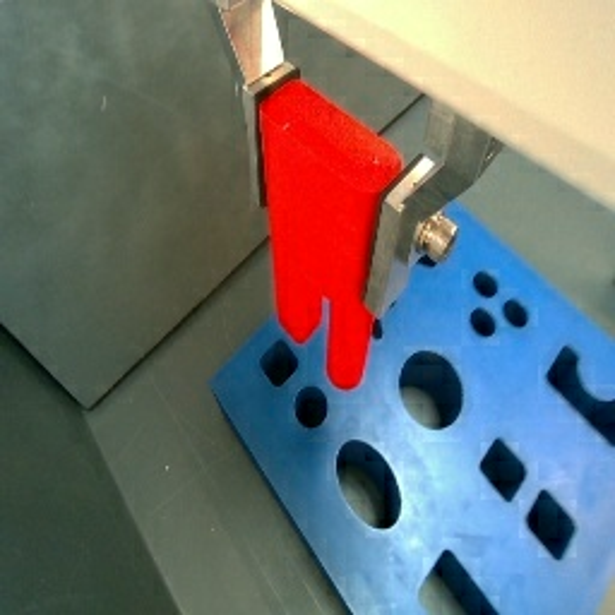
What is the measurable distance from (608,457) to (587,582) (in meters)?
0.06

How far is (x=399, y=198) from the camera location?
106 millimetres

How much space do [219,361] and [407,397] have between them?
0.16 meters

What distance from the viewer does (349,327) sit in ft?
0.50

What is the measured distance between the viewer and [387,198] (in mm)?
106

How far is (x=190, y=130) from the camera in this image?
32.0 cm

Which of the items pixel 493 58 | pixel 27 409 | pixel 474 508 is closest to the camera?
pixel 493 58

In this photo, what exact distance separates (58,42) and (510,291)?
14.21 inches

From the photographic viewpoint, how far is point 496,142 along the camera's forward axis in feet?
0.29

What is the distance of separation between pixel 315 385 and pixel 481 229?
17.5 cm

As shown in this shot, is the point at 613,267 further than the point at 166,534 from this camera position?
Yes

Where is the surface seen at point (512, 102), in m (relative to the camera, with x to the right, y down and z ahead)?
(0.038, -0.028, 0.066)

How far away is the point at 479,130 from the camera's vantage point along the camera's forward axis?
89mm

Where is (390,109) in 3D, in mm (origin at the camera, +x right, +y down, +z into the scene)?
(106, -178, 441)

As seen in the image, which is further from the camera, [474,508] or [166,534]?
[166,534]

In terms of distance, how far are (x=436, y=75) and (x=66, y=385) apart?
1.044 feet

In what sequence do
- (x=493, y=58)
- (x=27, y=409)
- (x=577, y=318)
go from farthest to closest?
(x=577, y=318)
(x=27, y=409)
(x=493, y=58)

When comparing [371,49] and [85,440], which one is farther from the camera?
[85,440]

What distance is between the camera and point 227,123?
0.34 meters

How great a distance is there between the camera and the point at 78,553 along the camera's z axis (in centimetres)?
21.7

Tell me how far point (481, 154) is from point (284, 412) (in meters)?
0.19

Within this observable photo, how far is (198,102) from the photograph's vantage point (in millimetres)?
321

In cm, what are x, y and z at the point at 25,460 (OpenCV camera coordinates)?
(-16.9, 6.9, 22.8)
